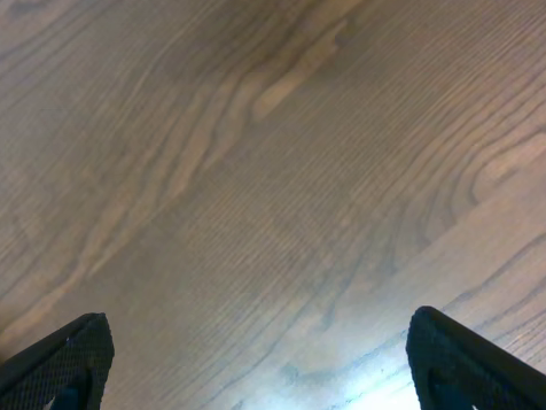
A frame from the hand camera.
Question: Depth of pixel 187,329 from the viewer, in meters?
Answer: Approximately 0.344 m.

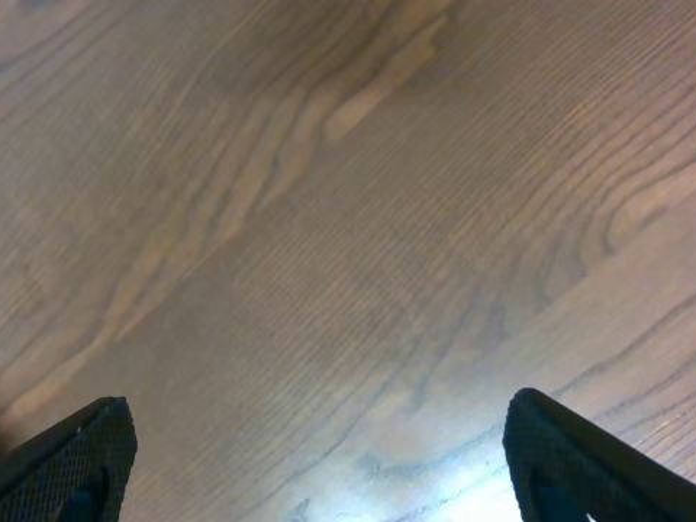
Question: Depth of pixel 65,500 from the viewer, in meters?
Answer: Approximately 0.073 m.

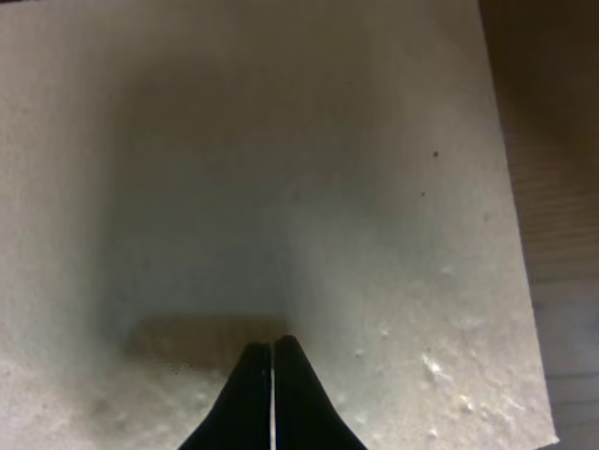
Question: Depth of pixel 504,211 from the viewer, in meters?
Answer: Approximately 0.119 m.

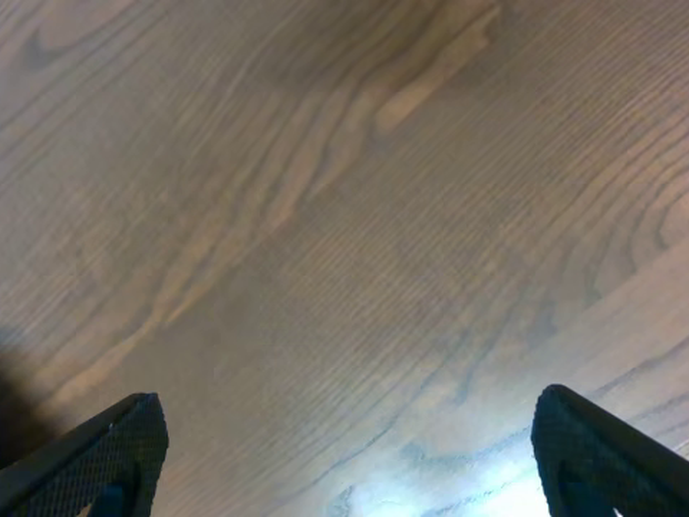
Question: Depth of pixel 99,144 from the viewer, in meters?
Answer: Approximately 0.393 m.

